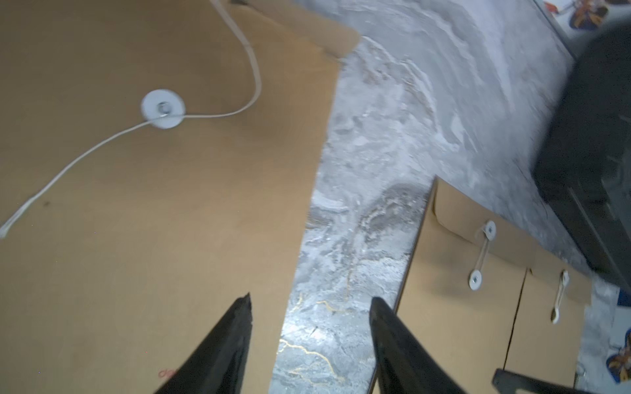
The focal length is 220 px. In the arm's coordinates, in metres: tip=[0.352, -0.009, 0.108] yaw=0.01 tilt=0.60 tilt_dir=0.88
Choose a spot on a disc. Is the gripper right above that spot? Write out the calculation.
Disc: pixel (163, 108)
Where the gripper would land: (264, 249)
Offset right in the picture ~ -0.069 m
Offset up in the picture ~ 0.099 m
Picture right, in the arm's axes = (cos(yaw), sin(yaw)) = (cos(0.01), sin(0.01)) = (1.000, 0.010)
Picture up, in the arm's axes = (-sin(yaw), cos(yaw)) = (-0.010, 1.000)
Move = offset right * picture right + offset up * picture up = -0.069 * (1.000, 0.010) + 0.099 * (-0.010, 1.000) = (-0.070, 0.098) m
New position = tip + move = (0.352, -0.009) + (-0.070, 0.098) = (0.282, 0.089) m
Length of the move = sqrt((-0.070)**2 + 0.098**2) = 0.120 m
Lined up (within 0.02 m)? 0.120 >= 0.02, so no
